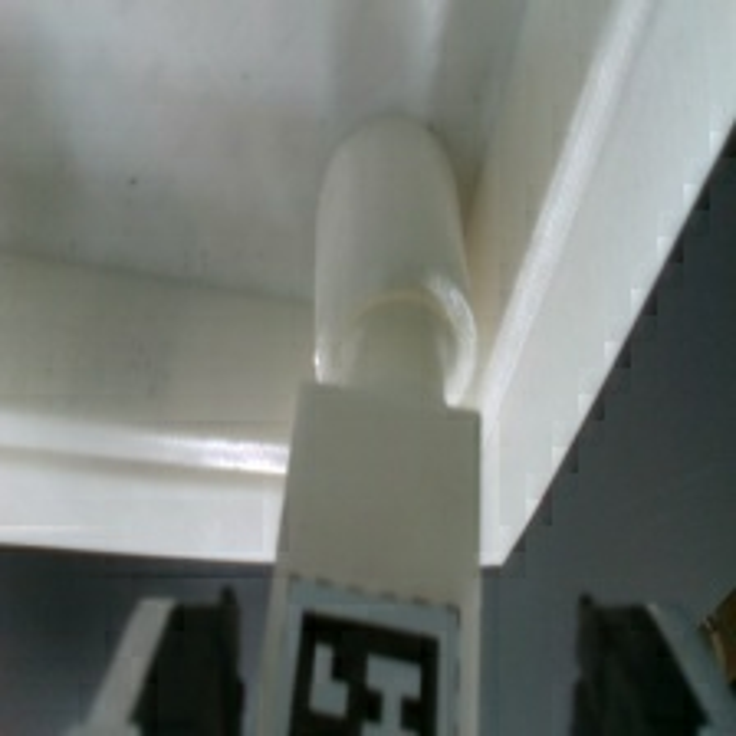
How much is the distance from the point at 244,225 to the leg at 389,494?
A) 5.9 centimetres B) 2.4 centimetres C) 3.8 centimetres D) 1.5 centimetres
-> A
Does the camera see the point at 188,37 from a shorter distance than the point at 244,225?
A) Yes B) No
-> A
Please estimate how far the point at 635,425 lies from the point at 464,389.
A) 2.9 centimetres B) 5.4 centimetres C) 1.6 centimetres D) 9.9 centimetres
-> D
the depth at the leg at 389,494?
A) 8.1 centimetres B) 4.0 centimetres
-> A
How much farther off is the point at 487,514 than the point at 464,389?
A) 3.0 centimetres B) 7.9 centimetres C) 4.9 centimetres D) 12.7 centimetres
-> A
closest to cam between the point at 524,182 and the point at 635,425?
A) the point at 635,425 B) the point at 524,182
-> B
